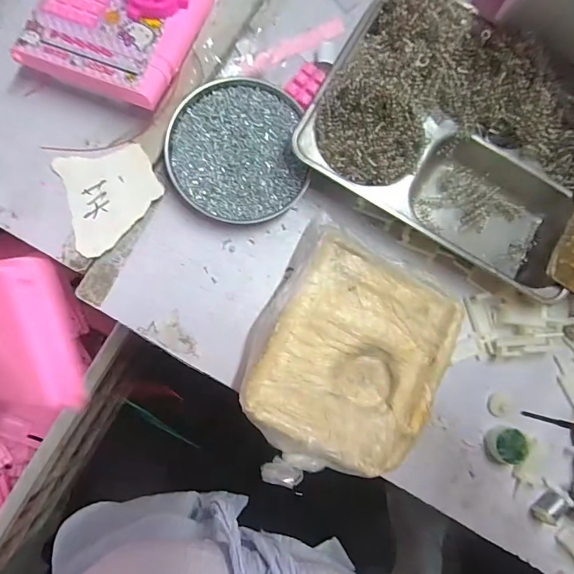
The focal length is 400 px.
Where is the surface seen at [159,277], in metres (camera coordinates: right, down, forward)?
(-0.122, -0.008, 0.377)

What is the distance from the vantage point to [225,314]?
0.382 m

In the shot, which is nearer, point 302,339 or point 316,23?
point 302,339

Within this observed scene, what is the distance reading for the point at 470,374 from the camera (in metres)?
0.403

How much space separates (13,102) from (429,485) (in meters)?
0.536

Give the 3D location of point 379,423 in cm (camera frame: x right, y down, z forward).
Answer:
(8.2, 12.2, 36.2)

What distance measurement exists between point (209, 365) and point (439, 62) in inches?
13.34

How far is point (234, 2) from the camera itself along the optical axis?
16.34 inches

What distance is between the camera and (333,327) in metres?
0.366

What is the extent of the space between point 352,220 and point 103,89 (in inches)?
9.85

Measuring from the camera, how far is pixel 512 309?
0.409m

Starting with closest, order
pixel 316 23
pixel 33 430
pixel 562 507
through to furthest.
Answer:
pixel 562 507, pixel 316 23, pixel 33 430

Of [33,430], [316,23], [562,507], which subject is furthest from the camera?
[33,430]

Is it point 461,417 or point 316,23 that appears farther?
point 316,23

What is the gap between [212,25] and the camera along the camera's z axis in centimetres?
40.9

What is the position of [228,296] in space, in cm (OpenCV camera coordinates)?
(-5.7, 1.0, 38.5)

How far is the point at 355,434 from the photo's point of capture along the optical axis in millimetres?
353

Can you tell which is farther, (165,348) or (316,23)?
(316,23)

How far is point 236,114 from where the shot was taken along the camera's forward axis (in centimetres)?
39.2

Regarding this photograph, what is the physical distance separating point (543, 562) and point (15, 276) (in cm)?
53.3

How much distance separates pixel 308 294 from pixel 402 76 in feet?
0.667

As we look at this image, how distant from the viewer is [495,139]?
1.333 ft

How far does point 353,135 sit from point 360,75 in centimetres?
4.9
